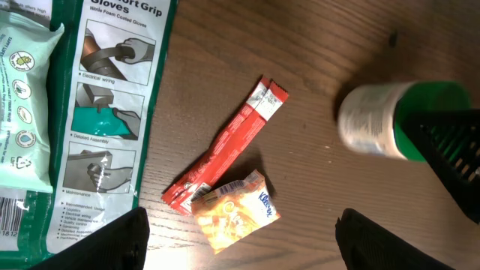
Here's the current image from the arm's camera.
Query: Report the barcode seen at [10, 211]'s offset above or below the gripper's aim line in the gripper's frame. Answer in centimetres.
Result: 6.5 centimetres down.
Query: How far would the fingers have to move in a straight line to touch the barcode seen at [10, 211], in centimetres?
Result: 20.7 centimetres.
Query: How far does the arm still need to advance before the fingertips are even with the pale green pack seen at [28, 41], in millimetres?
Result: 97 millimetres.
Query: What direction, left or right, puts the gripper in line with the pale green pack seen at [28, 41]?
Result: Left.
